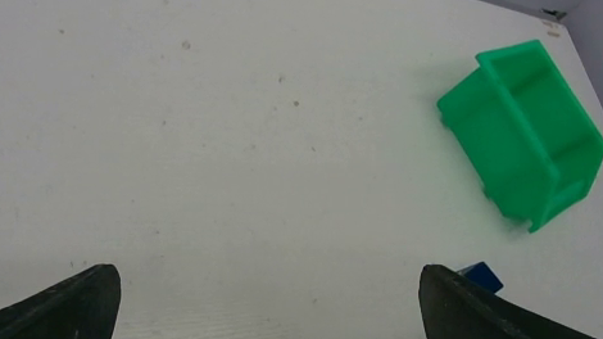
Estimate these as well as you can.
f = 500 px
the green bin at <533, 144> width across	13.6 cm.
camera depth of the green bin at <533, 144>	48.3 cm.
